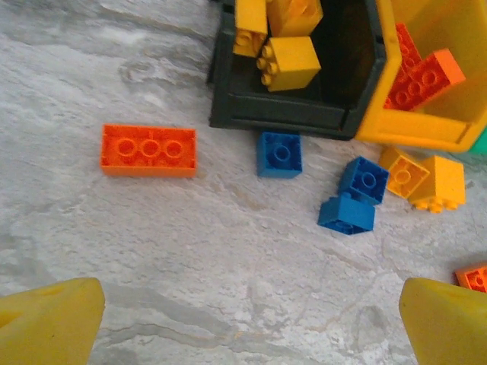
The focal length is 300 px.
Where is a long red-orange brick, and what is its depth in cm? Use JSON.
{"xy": [148, 150], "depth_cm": 21.2}
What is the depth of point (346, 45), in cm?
24.6
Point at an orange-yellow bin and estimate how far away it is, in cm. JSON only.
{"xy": [415, 129], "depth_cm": 25.2}
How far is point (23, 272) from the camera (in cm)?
18.7
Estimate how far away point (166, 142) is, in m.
0.217
